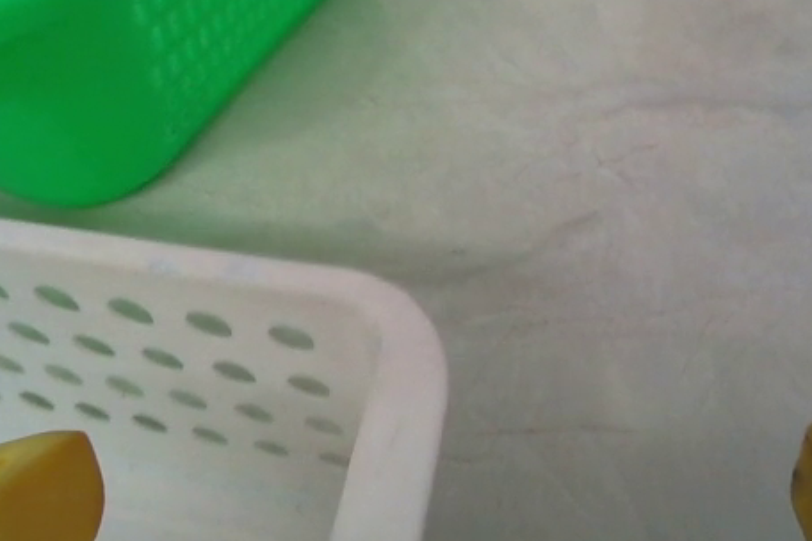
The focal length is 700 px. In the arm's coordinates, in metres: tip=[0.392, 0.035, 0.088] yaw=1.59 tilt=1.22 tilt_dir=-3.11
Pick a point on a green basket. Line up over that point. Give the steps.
Green basket: at (54, 77)
Where the gripper would land: (446, 467)
Offset right in the picture: about -0.107 m
Offset up in the picture: about 0.117 m
Picture right, in the arm's axes = (cos(yaw), sin(yaw)) = (cos(1.59), sin(1.59)) = (-0.019, 1.000)
Picture up, in the arm's axes = (-sin(yaw), cos(yaw)) = (-1.000, -0.019)
Move = offset right * picture right + offset up * picture up = -0.107 * (-0.019, 1.000) + 0.117 * (-1.000, -0.019) = (-0.115, -0.109) m
New position = tip + move = (0.392, 0.035) + (-0.115, -0.109) = (0.277, -0.074) m
Distance to move = sqrt((-0.115)^2 + (-0.109)^2) = 0.158 m
Lined up before moving (within 0.02 m)? 0.158 >= 0.02, so no
